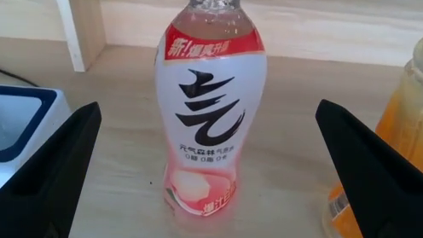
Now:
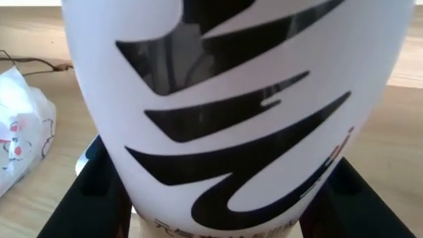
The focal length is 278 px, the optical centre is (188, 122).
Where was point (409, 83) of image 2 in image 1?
[305, 54]
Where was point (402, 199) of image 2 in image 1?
[292, 166]
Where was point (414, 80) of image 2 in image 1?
[309, 52]
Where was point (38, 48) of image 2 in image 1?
out of view
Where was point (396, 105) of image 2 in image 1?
[292, 76]
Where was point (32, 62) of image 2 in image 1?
out of view
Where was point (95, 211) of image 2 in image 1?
on the gripper
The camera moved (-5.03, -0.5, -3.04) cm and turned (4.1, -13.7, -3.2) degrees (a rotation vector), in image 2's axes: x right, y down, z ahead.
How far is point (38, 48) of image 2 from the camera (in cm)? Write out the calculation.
In image 1: out of view, so can't triangulate
Estimated depth ≈ 70.4 cm
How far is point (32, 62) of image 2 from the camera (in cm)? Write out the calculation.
In image 1: out of view, so can't triangulate
Estimated depth ≈ 69.8 cm
